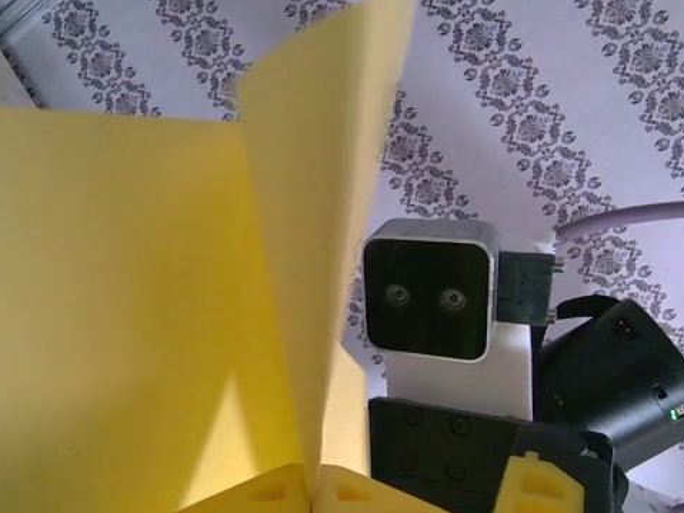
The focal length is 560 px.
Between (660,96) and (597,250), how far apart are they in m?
0.177

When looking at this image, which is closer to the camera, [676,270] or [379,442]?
[379,442]

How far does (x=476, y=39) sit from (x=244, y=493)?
662 mm

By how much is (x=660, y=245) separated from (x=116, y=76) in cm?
69.0

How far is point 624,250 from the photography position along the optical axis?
666mm

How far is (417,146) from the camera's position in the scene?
0.680 m

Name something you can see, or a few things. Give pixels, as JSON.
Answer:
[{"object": "paper", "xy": [44, 313]}]

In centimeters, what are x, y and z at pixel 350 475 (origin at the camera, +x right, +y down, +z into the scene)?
(0.1, 3.3, 8.4)

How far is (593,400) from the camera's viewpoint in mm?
235

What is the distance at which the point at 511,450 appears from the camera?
16.5cm

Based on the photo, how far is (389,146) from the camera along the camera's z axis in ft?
2.244

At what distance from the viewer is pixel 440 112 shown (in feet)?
2.201

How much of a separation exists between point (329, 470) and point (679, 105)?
0.691 meters

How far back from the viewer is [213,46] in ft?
2.285

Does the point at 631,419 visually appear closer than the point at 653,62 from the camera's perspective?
Yes

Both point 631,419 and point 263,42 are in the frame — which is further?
point 263,42

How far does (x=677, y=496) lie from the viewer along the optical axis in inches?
27.40

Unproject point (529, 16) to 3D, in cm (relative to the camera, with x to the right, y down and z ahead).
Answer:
(20.5, -26.4, 64.5)
